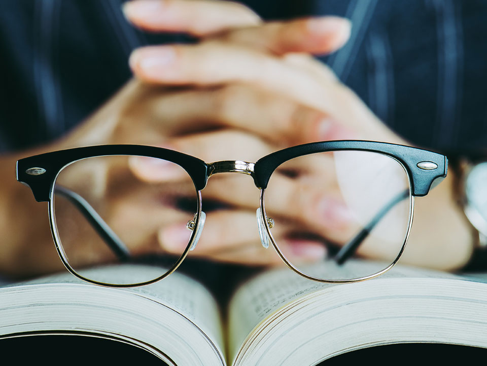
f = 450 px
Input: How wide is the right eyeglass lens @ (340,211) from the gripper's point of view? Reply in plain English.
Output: The right eyeglass lens @ (340,211): about 2.0 inches.
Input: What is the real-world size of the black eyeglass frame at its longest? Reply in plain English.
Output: I make the black eyeglass frame about 5.2 inches.
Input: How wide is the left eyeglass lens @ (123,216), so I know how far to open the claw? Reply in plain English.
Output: About 1.9 inches across.
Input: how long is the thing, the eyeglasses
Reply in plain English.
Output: Probably 5.5 inches.
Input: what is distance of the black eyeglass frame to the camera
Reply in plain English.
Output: 5.5 inches or so.
